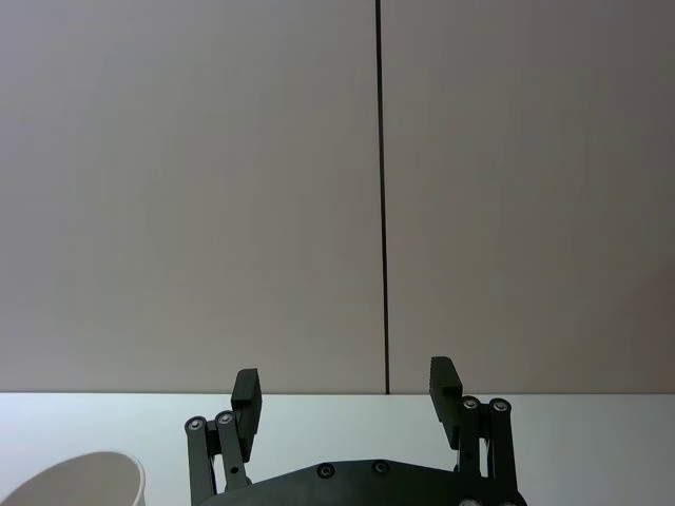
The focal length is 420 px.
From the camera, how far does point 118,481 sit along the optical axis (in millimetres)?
284

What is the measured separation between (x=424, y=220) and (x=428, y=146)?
73mm

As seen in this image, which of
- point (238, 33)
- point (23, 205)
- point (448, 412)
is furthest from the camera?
point (23, 205)

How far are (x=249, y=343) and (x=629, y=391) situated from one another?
433 millimetres

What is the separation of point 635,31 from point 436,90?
163mm

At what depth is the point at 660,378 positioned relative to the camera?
45.0 centimetres

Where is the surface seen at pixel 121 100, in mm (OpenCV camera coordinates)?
(-207, -149, 401)

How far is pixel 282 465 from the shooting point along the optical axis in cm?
40.8

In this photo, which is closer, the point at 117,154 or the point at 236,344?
the point at 117,154

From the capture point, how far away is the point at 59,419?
1.609 ft

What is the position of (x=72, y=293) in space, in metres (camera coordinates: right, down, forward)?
(-0.310, 0.047, 0.486)

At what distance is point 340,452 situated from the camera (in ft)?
1.369

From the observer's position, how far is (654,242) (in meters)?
0.398

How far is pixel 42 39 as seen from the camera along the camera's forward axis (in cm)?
38.8

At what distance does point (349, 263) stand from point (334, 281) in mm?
28

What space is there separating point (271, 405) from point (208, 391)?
90mm

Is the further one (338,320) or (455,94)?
(338,320)

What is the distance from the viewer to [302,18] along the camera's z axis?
361mm

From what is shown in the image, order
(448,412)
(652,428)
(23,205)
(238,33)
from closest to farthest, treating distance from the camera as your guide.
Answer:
(448,412) → (238,33) → (652,428) → (23,205)

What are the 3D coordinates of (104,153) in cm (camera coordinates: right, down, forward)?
(-23.5, -10.2, 42.1)

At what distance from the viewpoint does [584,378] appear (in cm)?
46.0

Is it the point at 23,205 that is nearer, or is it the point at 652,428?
the point at 652,428

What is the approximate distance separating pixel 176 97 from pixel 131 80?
0.046m
